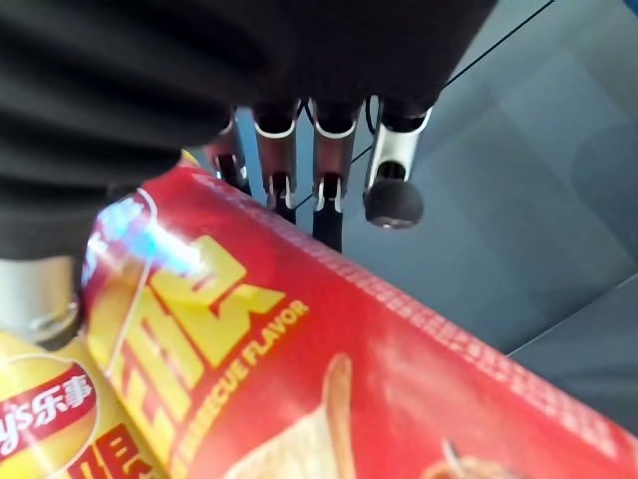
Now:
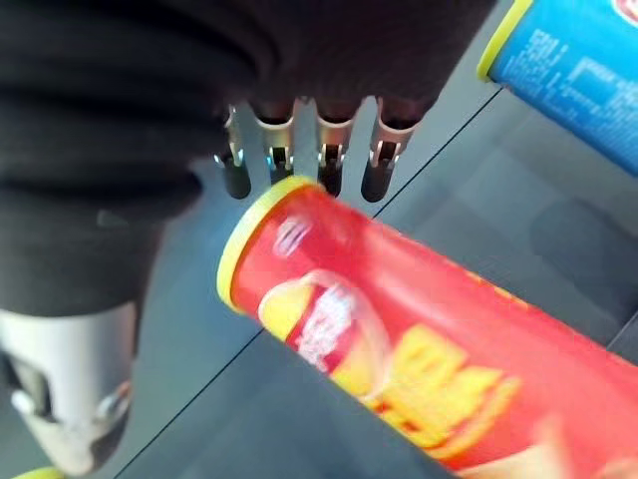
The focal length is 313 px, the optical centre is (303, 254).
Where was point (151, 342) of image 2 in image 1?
hidden
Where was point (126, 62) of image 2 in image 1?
on the gripper
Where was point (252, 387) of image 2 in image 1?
hidden
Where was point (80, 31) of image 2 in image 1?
on the gripper
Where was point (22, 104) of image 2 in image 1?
on the gripper
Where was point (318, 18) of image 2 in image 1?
on the gripper
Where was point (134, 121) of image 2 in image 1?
on the gripper
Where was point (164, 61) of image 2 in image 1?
on the gripper
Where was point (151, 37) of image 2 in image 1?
on the gripper
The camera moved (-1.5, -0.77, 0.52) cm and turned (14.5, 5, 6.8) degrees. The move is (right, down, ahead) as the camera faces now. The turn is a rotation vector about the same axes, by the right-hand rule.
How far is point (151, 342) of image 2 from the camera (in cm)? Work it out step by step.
In image 1: hidden, so can't triangulate
Estimated depth ≈ 27.3 cm
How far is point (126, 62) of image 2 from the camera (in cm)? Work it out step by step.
In image 1: it moves with the camera, so can't triangulate
Estimated depth ≈ 4.5 cm
